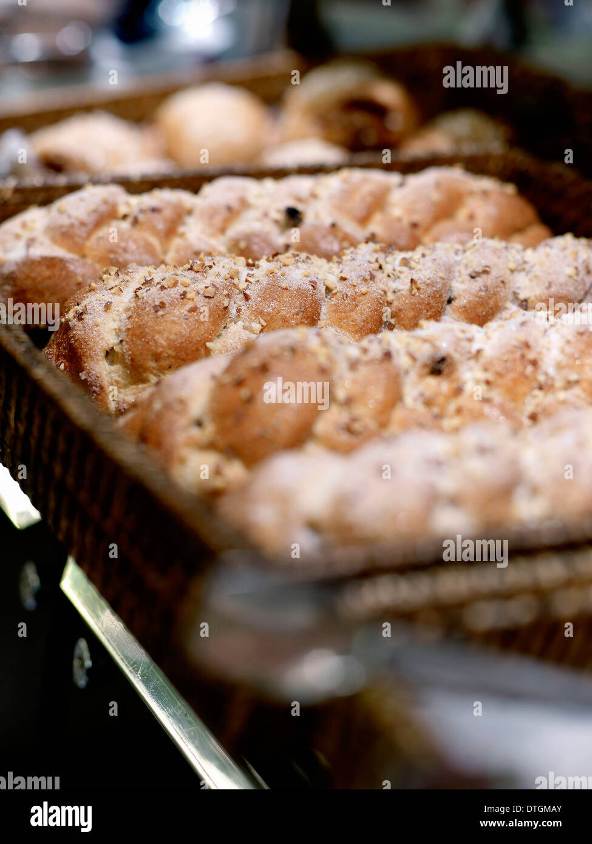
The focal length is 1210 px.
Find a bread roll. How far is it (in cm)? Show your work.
Pixel: (213, 125)
Edge pixels: (157, 125), (268, 125)
Size in pixels = 268 − 157 = 111 px
True size ≈ 8.5 cm
Depth = focal length × true size ÷ size in pixels = 1210 × 8.5 ÷ 111 = 92.7 cm
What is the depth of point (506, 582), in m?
0.505
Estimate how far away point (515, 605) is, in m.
0.507
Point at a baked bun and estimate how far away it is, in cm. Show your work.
Pixel: (349, 108)
Edge pixels: (285, 103), (415, 112)
Size in pixels = √((415 − 285)² + (112 − 103)²) = 130 px
True size ≈ 10.0 cm
Depth = focal length × true size ÷ size in pixels = 1210 × 10.0 ÷ 130 = 93.1 cm
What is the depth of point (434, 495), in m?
0.530
